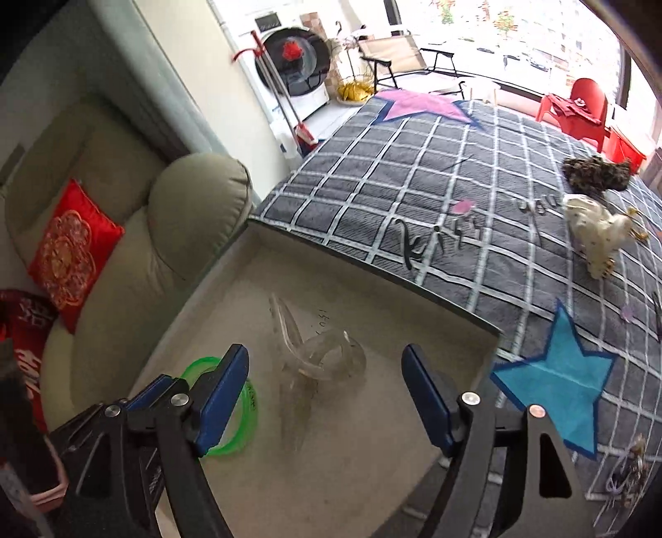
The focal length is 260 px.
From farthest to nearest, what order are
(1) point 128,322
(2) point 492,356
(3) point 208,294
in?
1. (1) point 128,322
2. (3) point 208,294
3. (2) point 492,356

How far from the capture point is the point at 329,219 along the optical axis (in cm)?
22.5

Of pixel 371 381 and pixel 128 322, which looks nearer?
pixel 371 381

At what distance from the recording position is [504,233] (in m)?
0.172

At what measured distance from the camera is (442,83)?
0.941m

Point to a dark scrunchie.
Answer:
(596, 174)

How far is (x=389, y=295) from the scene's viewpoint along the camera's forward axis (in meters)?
0.153

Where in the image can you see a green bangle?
(244, 418)

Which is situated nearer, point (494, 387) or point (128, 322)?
point (494, 387)

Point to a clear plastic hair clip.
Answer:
(315, 360)

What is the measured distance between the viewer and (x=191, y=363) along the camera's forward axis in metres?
0.190

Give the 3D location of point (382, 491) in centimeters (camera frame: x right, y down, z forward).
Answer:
(3.5, 12.5, 11.2)

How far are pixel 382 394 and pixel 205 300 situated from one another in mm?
161

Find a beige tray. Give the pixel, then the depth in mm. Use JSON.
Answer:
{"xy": [372, 476], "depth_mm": 119}

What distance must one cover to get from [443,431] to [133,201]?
0.993 meters

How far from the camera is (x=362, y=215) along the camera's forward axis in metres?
0.217

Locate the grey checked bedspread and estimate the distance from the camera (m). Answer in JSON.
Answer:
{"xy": [455, 186], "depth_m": 0.207}

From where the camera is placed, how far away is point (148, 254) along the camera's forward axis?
43.7 cm

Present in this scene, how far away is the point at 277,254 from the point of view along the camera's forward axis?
0.208m

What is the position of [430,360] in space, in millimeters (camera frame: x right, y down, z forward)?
(65, 48, 142)

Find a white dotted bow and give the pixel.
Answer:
(596, 236)

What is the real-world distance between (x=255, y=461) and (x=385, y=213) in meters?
0.221

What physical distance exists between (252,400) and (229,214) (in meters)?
0.362
